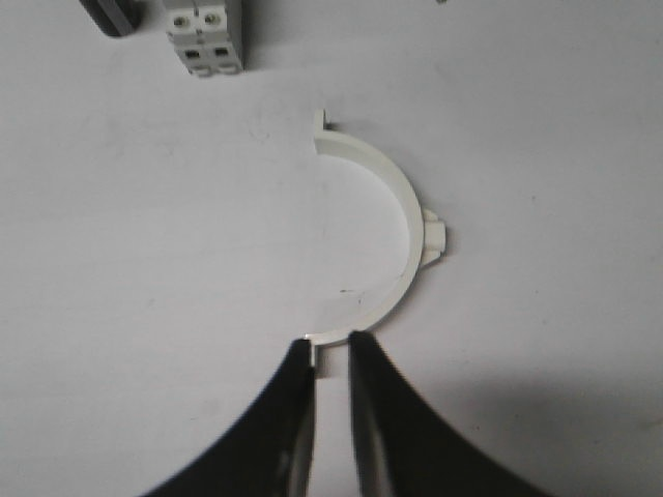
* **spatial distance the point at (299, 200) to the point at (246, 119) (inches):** 2.5
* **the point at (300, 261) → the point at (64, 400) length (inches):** 5.7
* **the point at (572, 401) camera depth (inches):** 10.1
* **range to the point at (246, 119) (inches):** 12.5
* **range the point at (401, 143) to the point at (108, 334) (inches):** 7.8
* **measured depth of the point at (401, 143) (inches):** 12.0
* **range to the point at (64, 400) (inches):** 10.8
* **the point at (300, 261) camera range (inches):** 11.3
